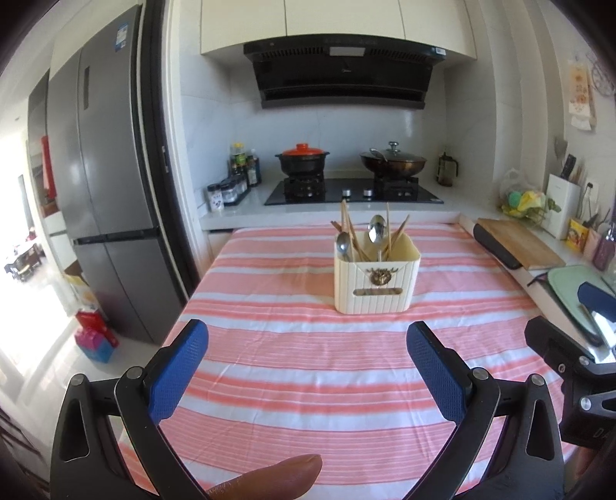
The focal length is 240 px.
Does the point at (459, 129) lie beyond 200 centimetres of the camera? Reply YES or NO. -> NO
please estimate depth for the point at (401, 132)
[cm] Leave out the unit. -> 115.4
How much farther into the scene does the point at (404, 309) lie than the point at (280, 390), in cm? Leave out the unit. -> 12.5
Please tell me the depth of the point at (118, 363) as seen from the camera. [cm] Leave out the unit. -> 107.4
Tell which is farther away: the point at (411, 437) or the point at (218, 369). -> point at (218, 369)
Calculate the distance from the point at (218, 369) to the point at (459, 129). [cm] Leave out the unit. -> 145.3
how far apart the point at (401, 132) and the point at (280, 390)
[cm] Leave out the unit. -> 136.6
How far is the point at (404, 309) located from the point at (411, 437), in cm? Leave out the unit. -> 26.4
